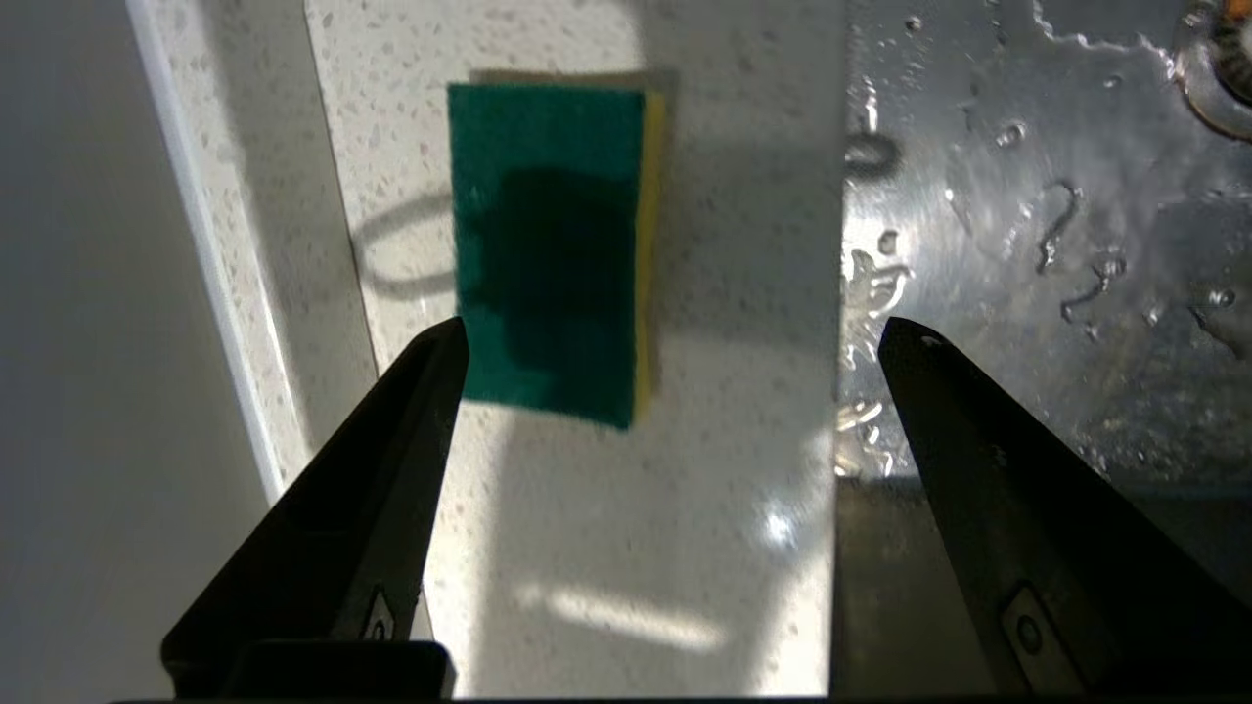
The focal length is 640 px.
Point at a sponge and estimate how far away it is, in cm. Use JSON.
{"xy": [554, 143], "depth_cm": 16.6}
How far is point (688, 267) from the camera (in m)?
0.190
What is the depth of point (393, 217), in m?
0.200
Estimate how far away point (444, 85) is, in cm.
18.5
